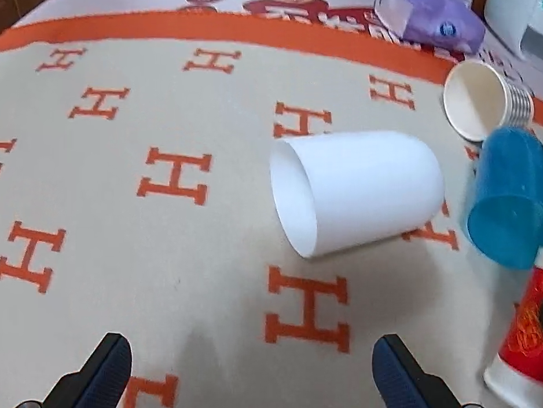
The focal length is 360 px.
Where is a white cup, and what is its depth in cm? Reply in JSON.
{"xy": [343, 190], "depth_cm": 16.6}
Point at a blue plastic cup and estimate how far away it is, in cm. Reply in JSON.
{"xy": [495, 219], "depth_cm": 21.1}
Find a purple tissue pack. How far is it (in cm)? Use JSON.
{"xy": [421, 15], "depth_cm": 33.8}
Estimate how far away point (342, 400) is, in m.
0.165
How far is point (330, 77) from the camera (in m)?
0.305
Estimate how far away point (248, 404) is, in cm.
16.3
